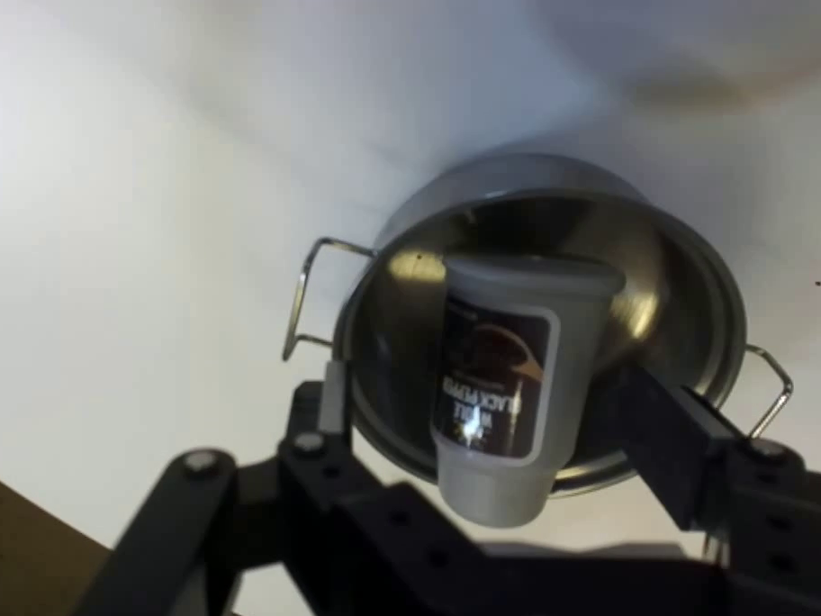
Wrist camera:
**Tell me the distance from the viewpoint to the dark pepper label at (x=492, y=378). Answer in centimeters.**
15.9

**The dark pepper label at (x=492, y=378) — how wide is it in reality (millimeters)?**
26

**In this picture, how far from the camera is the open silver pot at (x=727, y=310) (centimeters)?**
15.0

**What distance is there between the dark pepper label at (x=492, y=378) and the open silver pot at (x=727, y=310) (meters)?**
0.055

